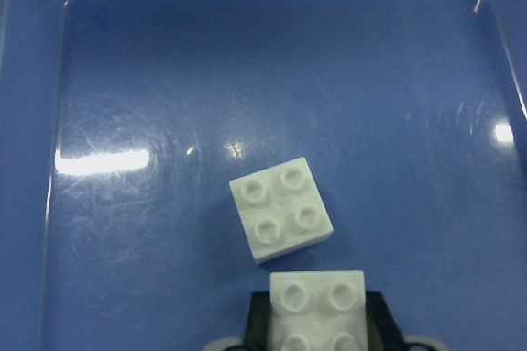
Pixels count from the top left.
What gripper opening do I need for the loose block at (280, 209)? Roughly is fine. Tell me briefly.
The width of the loose block at (280, 209) is 32 mm.
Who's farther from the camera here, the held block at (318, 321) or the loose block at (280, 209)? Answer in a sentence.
Ranking the held block at (318, 321) and the loose block at (280, 209) by depth, the farther comes out as the loose block.
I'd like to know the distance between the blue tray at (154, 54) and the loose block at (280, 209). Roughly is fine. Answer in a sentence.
The segment joining the blue tray and the loose block at (280, 209) has a length of 104 mm.
